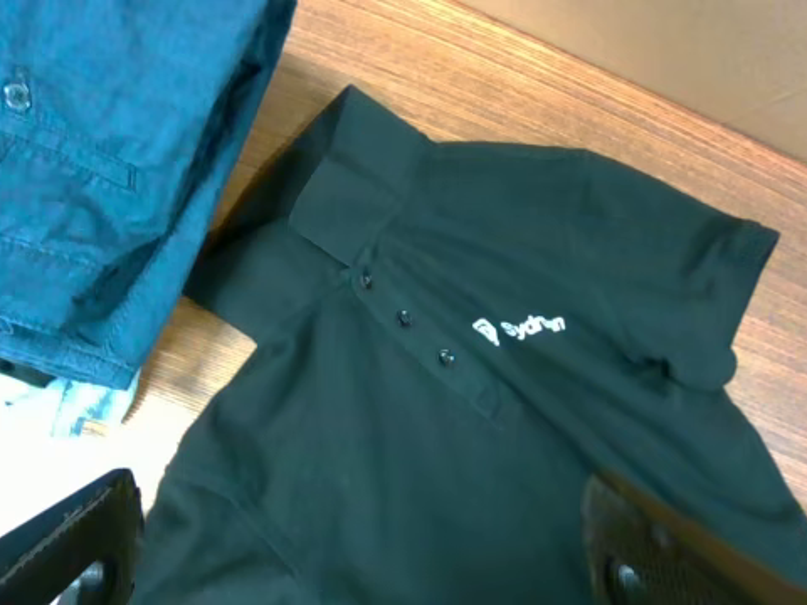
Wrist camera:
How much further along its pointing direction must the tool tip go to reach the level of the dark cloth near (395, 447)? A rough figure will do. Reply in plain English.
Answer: The dark cloth near (395, 447) lies ahead of the gripper tips, along the gripper axis, by 0.22 m.
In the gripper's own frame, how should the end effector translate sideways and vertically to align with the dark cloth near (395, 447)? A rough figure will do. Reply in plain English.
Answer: The in-plane displacement from the gripper axis to the dark cloth near (395, 447) amounts to 0.02 m right and 0.18 m down.
